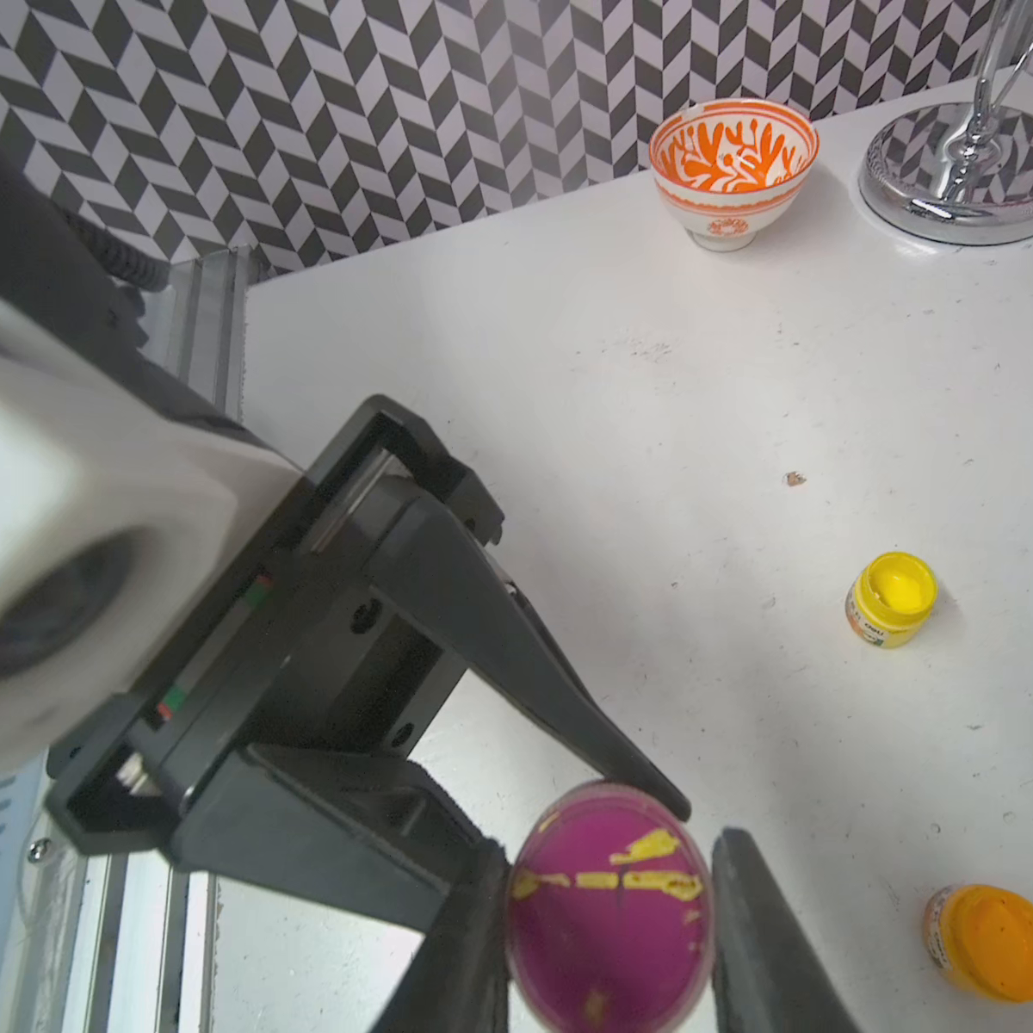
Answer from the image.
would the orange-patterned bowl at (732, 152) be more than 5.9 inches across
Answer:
No
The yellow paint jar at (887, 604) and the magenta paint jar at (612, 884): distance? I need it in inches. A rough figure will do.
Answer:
9 inches
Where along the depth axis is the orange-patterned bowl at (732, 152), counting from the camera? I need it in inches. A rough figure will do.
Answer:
17 inches
